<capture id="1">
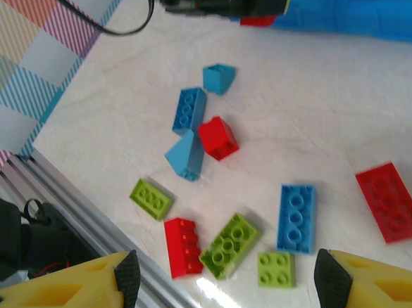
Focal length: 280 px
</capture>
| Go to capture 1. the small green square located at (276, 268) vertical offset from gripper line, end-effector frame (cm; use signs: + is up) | -13.0 |
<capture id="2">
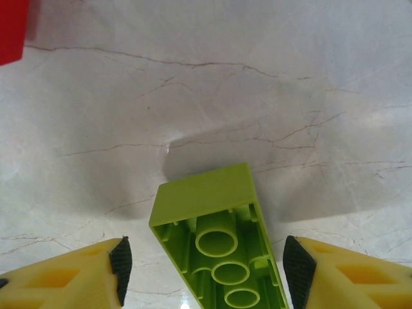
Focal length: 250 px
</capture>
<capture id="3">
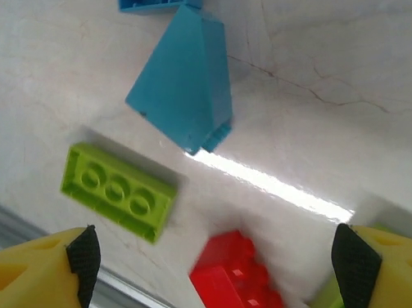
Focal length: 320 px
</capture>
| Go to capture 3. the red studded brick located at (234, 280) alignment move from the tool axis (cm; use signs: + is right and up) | (0.9, -5.3) |
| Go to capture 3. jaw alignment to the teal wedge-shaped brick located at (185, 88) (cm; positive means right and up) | (-1.1, 2.8) |
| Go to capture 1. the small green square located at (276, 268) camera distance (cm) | 25.5 |
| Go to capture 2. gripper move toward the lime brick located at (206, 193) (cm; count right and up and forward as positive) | (0.0, 2.7, -0.3) |
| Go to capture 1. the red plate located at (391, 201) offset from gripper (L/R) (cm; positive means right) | 14.0 |
